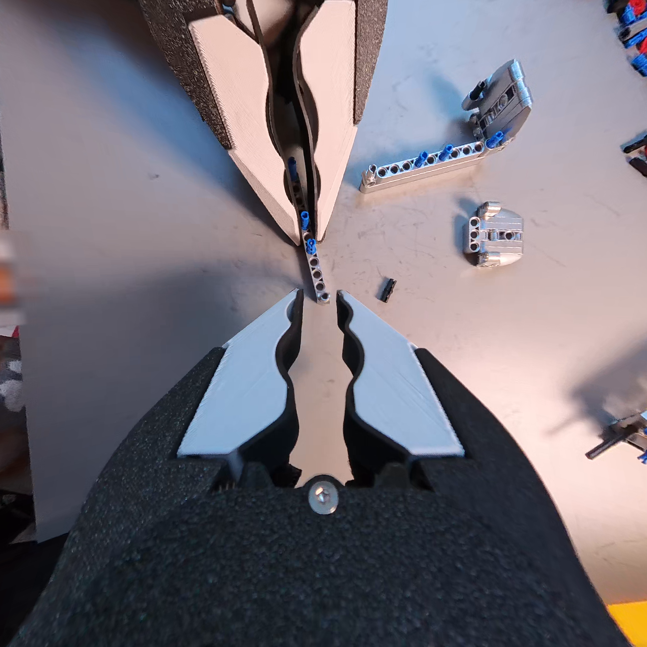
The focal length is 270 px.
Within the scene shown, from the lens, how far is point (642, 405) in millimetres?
193

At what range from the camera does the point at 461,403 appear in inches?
3.00

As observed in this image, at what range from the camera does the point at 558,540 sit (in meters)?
0.050

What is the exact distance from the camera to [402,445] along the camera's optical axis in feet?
0.214

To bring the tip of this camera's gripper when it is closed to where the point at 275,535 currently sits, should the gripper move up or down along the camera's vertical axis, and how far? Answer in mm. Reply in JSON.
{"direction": "down", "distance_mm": 51}

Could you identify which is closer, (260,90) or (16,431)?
(260,90)

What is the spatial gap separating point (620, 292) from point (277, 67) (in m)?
0.265

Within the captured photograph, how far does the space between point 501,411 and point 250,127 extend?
0.742 feet

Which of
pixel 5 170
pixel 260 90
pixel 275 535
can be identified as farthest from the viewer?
pixel 5 170

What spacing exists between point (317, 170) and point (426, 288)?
102 mm

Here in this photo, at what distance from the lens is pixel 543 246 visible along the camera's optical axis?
0.622 feet

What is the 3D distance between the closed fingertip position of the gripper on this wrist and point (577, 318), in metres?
0.183

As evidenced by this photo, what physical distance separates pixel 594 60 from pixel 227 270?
0.296 meters

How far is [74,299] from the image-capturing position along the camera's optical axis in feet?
0.563

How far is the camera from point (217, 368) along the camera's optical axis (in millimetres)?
87

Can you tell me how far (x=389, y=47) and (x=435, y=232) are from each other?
0.422 ft

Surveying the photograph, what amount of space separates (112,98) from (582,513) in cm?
42.1

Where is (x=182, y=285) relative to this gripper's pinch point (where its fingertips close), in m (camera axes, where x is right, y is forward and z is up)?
(-0.091, 0.023, 0.010)

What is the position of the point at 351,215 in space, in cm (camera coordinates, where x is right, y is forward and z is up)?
(1.9, 18.2, 7.3)

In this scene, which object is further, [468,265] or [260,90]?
[468,265]

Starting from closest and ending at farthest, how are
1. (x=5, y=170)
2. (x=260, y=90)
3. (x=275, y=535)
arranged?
1. (x=275, y=535)
2. (x=260, y=90)
3. (x=5, y=170)

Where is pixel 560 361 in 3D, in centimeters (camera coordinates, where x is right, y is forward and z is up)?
(16.6, 19.0, -2.7)

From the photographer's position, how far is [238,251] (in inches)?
7.01

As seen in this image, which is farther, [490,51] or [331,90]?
[490,51]

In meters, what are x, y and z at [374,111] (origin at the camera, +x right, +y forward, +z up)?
(0.035, 0.183, 0.143)

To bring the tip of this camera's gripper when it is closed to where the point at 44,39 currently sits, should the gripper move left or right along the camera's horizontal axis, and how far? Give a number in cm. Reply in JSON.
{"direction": "left", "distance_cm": 17.5}

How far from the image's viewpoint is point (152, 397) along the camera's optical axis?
174mm
